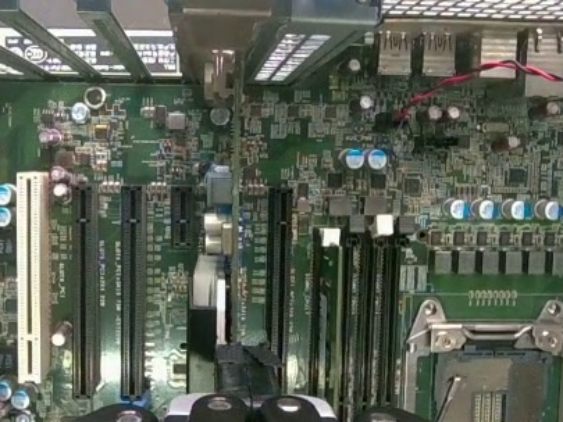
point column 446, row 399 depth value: 24.8 centimeters
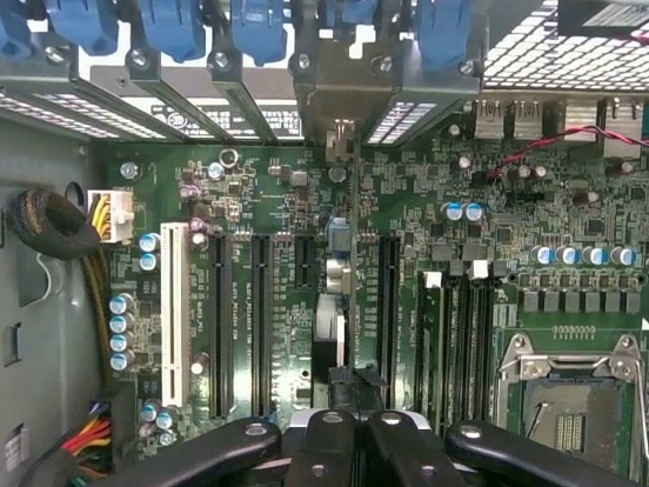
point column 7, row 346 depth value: 16.6 centimeters
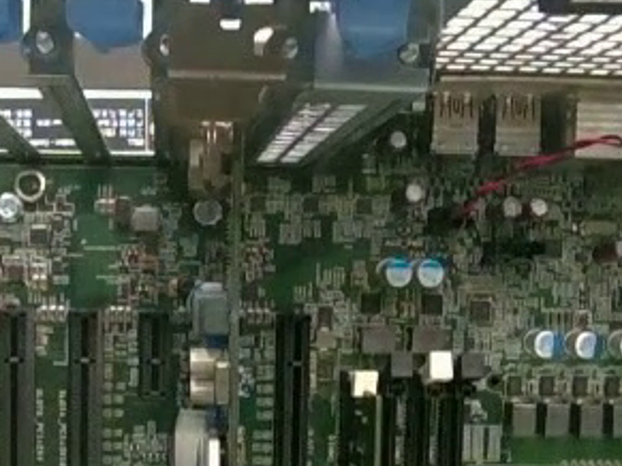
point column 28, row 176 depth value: 24.0 centimeters
